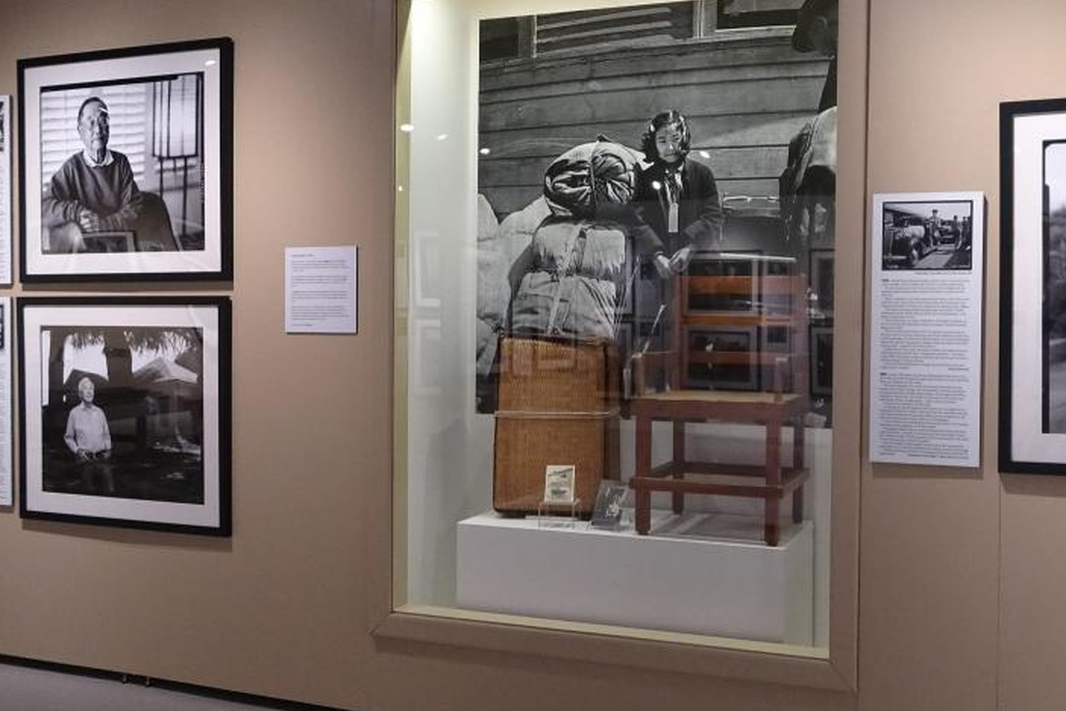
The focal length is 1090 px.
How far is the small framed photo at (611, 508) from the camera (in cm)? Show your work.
Edges: (619, 481), (605, 529)
Physical size ≈ 17.3 cm
Apparent size = √((619 - 605)² + (529 - 481)²) = 50 px
Depth = focal length · physical size / apparent size = 1090 · 17.3 / 50 = 377.1 cm
